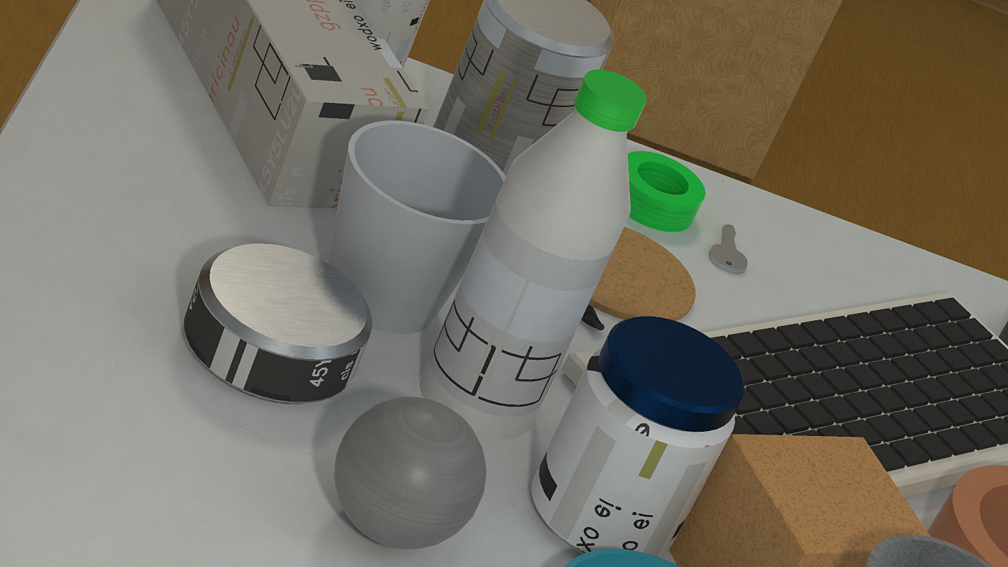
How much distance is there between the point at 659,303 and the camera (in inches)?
49.66

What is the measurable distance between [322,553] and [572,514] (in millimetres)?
121

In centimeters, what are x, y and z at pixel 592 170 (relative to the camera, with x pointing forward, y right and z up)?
(104.2, 4.0, 5.1)

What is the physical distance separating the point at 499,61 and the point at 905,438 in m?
0.293

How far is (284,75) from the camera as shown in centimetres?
119.6

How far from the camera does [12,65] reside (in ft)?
9.204

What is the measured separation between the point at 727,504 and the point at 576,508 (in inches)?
2.70

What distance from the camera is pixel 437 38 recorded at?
10.632 ft

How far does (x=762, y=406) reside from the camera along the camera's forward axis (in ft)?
3.921

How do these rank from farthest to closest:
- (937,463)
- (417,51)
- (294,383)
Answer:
(417,51) > (937,463) > (294,383)

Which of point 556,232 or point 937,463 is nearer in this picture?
point 556,232

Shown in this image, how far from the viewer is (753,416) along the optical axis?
1.180 metres

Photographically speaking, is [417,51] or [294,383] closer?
[294,383]

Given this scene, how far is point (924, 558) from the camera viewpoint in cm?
97.9

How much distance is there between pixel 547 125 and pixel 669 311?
12.0 cm

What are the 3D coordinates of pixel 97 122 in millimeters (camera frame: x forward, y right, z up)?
(1217, -213, 84)

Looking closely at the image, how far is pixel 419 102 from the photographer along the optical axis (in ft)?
3.977
